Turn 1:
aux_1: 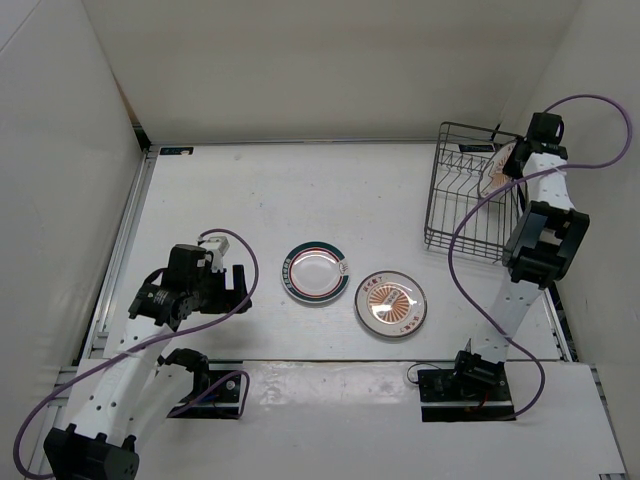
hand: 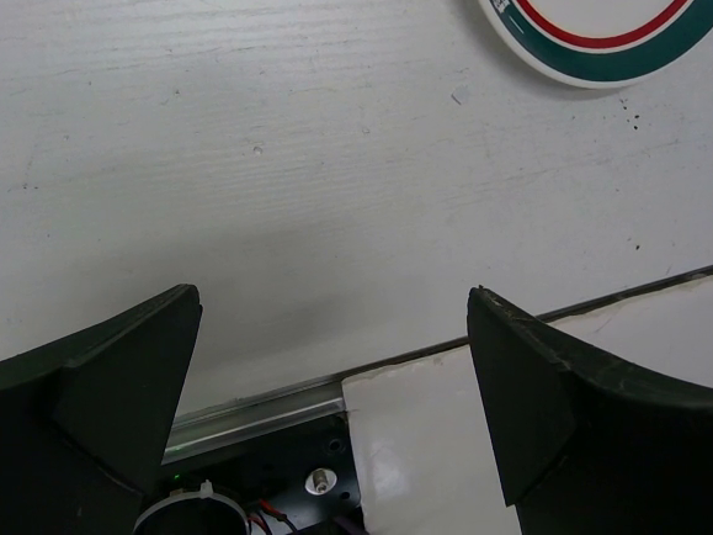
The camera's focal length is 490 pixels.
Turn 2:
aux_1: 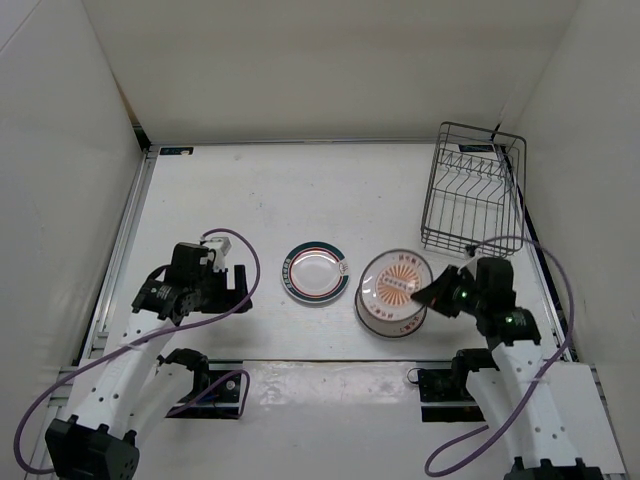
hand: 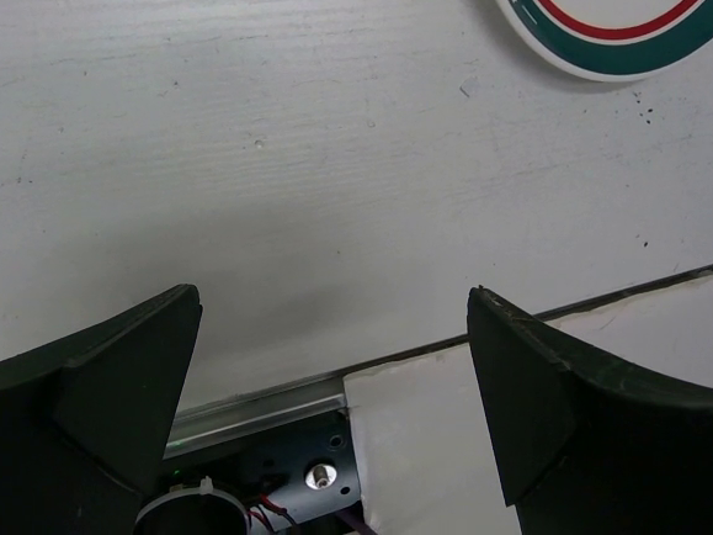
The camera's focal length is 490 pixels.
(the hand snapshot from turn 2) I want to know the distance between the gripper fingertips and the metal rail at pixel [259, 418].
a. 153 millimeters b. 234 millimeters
a
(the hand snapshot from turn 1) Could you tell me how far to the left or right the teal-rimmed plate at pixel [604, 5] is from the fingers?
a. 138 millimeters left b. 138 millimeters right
b
